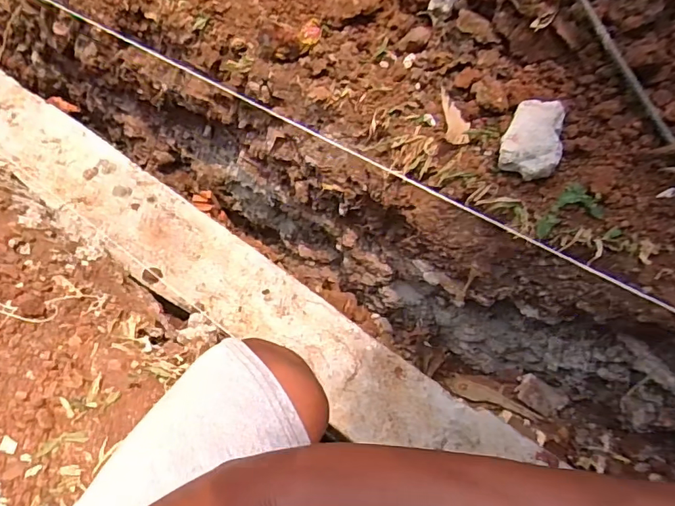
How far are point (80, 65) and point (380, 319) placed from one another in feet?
2.68

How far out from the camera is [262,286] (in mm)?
843

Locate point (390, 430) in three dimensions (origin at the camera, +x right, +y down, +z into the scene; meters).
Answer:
(0.077, 0.260, 0.732)

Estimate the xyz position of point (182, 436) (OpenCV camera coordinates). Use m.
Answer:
(-0.105, 0.124, 0.330)

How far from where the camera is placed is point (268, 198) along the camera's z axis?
3.150 feet

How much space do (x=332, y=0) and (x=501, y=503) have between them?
0.77 meters

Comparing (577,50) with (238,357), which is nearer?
(238,357)

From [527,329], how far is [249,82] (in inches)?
24.16

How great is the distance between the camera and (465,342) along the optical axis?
935mm

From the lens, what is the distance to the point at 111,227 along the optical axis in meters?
0.88

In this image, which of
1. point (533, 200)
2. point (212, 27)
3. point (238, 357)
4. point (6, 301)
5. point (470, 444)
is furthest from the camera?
point (212, 27)

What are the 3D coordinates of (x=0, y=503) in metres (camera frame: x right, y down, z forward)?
(-0.330, 0.246, 0.465)

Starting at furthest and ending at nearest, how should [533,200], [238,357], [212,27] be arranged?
[212,27]
[533,200]
[238,357]

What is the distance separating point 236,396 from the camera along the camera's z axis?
12.99 inches

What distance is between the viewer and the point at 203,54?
841 millimetres

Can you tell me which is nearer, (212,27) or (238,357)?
(238,357)

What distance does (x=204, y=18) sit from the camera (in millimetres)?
829

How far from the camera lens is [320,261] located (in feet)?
3.27

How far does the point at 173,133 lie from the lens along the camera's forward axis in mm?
1062

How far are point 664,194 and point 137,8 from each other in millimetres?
856

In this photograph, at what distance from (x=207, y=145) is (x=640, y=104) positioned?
2.466 ft

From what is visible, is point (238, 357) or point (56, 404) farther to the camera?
point (56, 404)

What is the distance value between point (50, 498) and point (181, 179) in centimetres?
78.2
